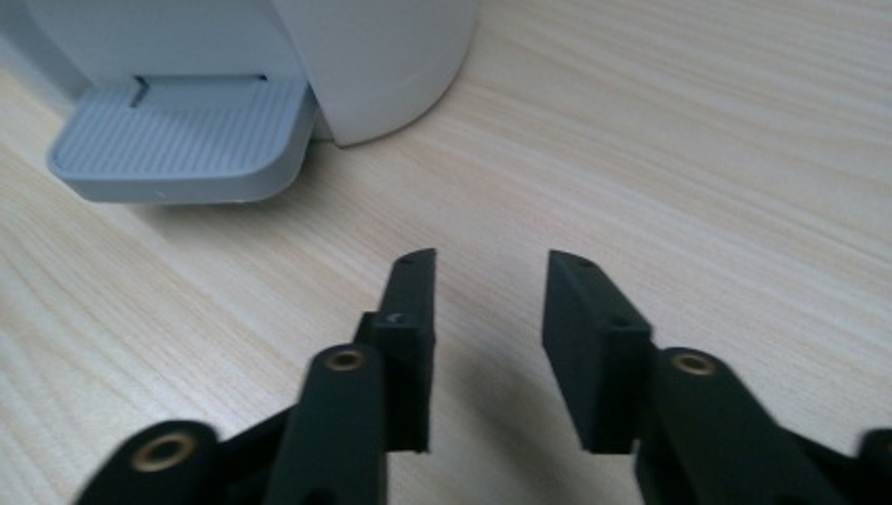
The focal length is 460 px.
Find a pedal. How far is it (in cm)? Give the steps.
Position in the image: (177, 135)
Edge pixels: (57, 137), (310, 137)
Size in pixels = 310 - 57 = 253 px
Real size: about 6.9 cm
Depth = focal length * real size / size in pixels = 460 * 6.9 / 253 = 12.5 cm
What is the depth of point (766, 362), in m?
0.12
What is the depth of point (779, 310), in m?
0.13
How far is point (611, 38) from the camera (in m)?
0.18
